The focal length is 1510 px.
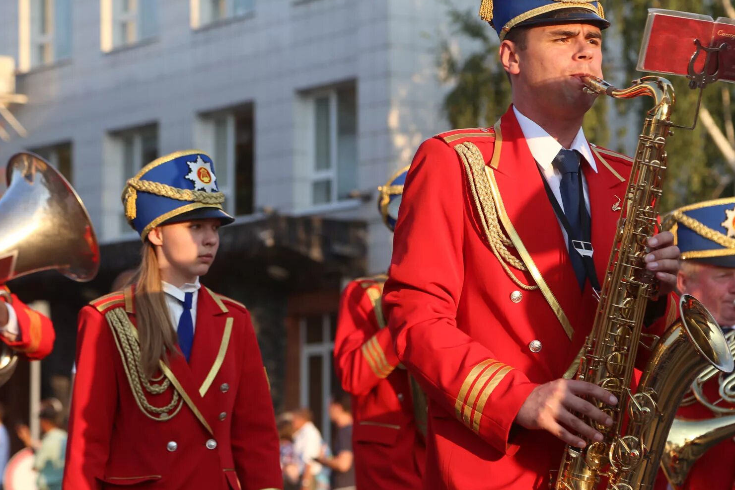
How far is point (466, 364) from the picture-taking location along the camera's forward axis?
378cm

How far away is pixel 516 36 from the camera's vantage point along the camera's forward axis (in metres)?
4.14

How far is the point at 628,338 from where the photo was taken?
154 inches

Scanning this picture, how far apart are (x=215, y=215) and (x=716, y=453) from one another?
7.42 ft

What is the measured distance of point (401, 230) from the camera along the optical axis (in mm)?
4105

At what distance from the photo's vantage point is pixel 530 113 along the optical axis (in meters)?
4.21

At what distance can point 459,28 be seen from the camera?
23.1 metres

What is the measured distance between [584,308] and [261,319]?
2161cm

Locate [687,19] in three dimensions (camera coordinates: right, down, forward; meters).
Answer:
(0.80, -0.57, 3.77)

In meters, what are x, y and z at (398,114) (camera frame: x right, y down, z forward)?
(0.49, -2.04, 23.53)

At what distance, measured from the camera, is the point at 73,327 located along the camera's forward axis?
3052 centimetres

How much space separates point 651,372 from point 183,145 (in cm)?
2341

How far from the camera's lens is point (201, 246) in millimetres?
6040

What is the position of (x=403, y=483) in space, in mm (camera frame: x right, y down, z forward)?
(175, 1173, 7415)

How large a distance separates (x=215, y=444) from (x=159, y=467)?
0.25m

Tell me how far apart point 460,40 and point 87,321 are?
18765mm

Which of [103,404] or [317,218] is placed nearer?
[103,404]

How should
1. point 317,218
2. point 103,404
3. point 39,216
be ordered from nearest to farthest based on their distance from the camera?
point 103,404 < point 39,216 < point 317,218

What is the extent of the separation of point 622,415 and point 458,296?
528 millimetres

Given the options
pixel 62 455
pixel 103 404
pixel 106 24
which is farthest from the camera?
pixel 106 24

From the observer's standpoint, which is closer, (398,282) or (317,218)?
(398,282)

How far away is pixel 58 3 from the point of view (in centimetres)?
3041

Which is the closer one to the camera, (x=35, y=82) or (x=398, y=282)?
(x=398, y=282)
